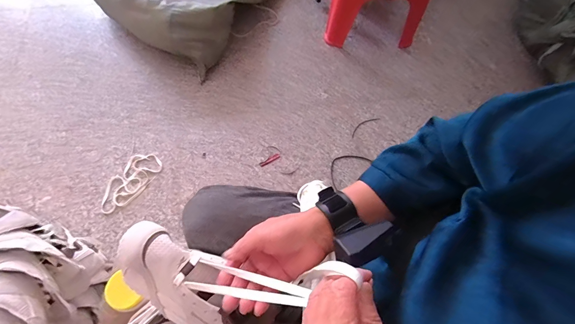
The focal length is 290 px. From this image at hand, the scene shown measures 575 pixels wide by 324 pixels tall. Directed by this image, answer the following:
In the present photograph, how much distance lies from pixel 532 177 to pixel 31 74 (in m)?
1.421

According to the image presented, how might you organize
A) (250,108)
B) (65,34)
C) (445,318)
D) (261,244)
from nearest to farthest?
(445,318)
(261,244)
(250,108)
(65,34)

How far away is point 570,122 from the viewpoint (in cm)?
20.2

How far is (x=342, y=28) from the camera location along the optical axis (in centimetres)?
109.5

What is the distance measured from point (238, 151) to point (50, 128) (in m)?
0.642

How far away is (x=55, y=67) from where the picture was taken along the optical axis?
3.448 ft

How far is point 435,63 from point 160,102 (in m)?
1.073

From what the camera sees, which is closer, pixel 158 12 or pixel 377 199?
pixel 377 199

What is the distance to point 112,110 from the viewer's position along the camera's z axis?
995mm

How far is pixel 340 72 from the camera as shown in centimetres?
109.4

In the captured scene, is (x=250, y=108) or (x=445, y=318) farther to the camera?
(x=250, y=108)

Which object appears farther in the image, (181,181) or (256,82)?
(256,82)

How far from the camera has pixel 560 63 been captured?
0.971m

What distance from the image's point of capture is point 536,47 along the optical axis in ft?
3.333

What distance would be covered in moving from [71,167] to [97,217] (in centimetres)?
20.1

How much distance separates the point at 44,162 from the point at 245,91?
0.686 metres

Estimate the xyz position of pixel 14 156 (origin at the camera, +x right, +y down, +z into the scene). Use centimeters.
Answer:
(-87.1, -1.6, 91.0)

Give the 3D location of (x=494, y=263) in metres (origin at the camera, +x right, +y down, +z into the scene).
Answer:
(0.170, 0.083, 0.234)

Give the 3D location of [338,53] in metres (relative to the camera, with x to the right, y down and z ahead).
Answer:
(0.201, -0.425, 1.125)

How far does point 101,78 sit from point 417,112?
3.831ft

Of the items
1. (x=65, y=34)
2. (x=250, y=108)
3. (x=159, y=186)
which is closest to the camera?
(x=159, y=186)

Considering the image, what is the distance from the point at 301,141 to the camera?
972mm

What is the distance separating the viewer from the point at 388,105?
1046mm
